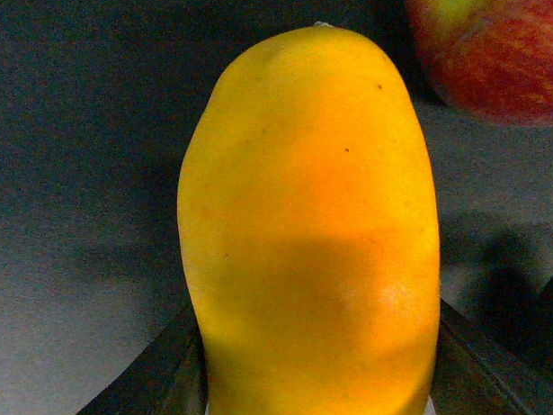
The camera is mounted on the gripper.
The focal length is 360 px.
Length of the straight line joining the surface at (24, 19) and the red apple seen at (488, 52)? My estimate is 153 millimetres.
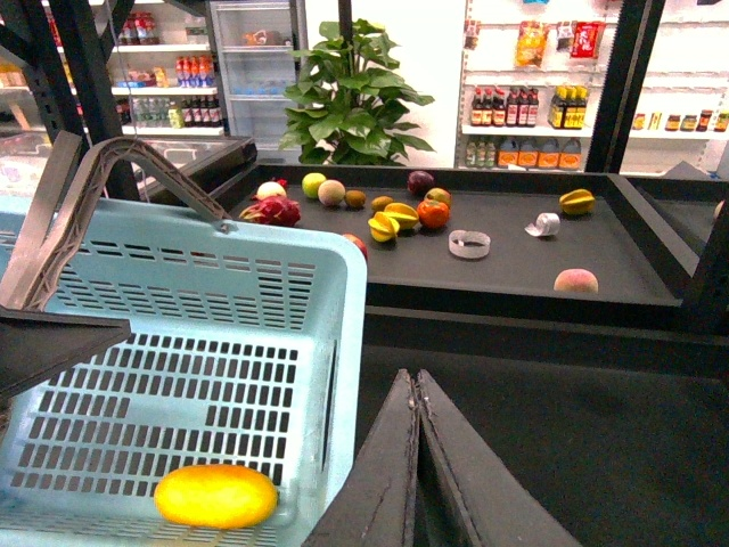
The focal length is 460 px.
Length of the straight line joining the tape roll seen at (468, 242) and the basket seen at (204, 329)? My estimate is 728 millimetres.
